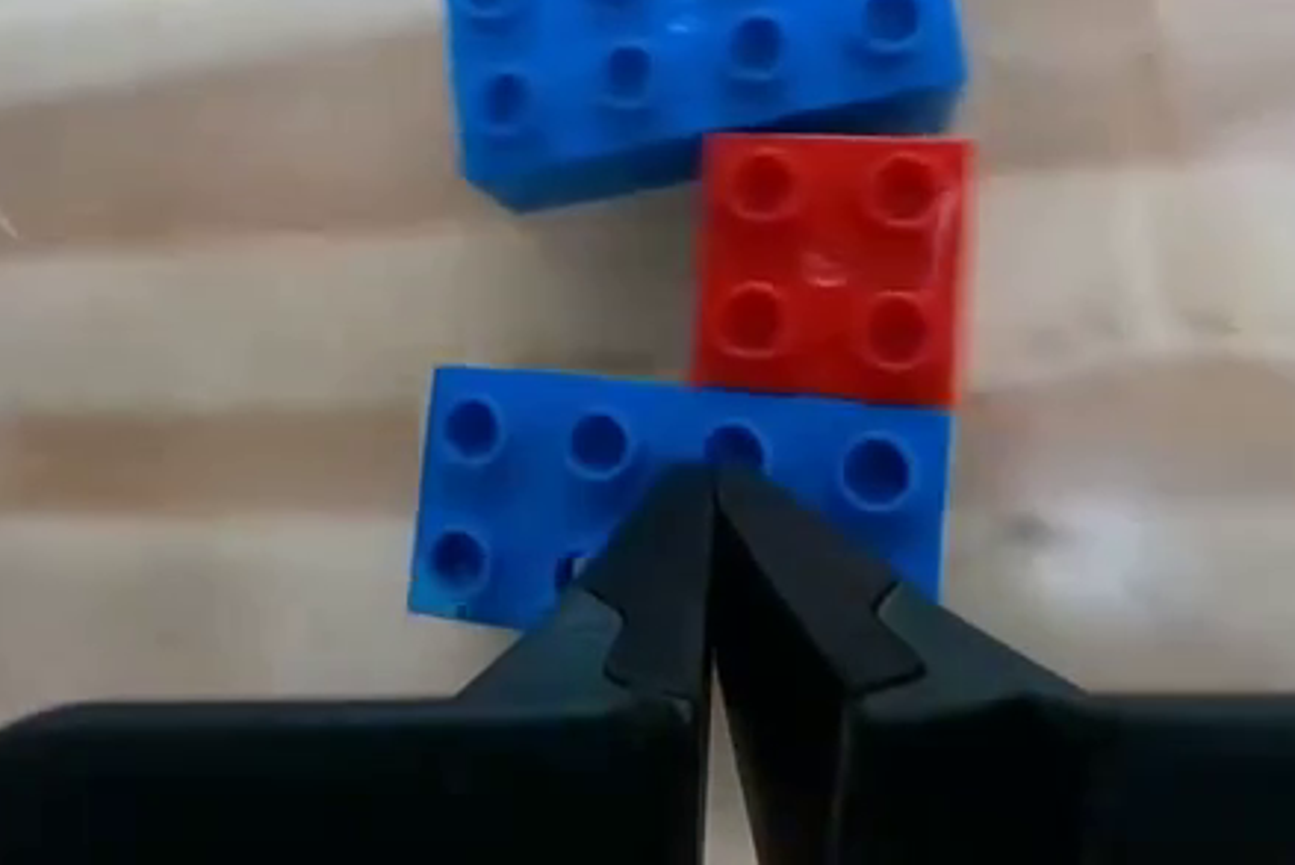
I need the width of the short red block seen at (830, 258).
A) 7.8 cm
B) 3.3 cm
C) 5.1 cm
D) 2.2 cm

B

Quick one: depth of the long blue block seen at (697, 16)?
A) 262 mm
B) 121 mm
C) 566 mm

B

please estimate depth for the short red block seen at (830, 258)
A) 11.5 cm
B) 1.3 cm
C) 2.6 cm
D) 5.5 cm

A

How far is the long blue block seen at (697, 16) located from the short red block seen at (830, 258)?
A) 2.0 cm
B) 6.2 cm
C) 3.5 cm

C

